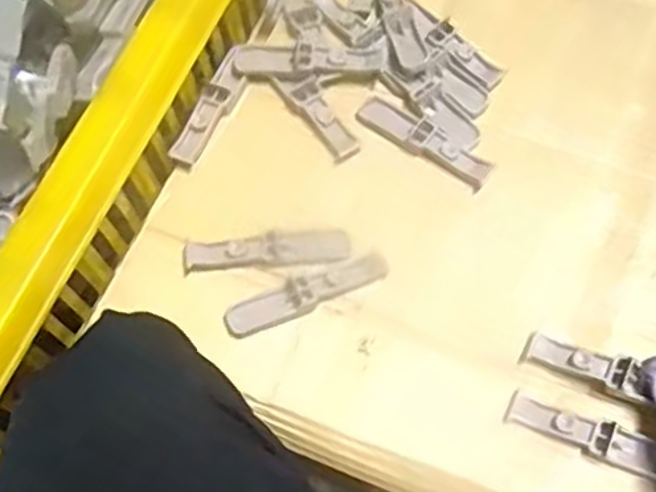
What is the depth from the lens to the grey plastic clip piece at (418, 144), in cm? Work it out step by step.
Edges: (363, 104), (488, 175)
Actual span parallel to the image plane ≈ 9.4 cm
Apparent span = sqrt((488 - 363)^2 + (175 - 104)^2) = 144 px
Focal length ≈ 750 px
Distance = focal length * actual span / apparent span = 750 * 9.4 / 144 = 49.0 cm
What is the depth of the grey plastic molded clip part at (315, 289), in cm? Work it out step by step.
Edges: (226, 329), (381, 257)
Actual span parallel to the image plane ≈ 10.3 cm
Apparent span = sqrt((381 - 226)^2 + (329 - 257)^2) = 171 px
Distance = focal length * actual span / apparent span = 750 * 10.3 / 171 = 45.2 cm
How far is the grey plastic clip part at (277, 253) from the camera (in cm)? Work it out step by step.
Edges: (182, 255), (350, 244)
Actual span parallel to the image plane ≈ 10.4 cm
Apparent span = sqrt((350 - 182)^2 + (255 - 244)^2) = 168 px
Distance = focal length * actual span / apparent span = 750 * 10.4 / 168 = 46.4 cm
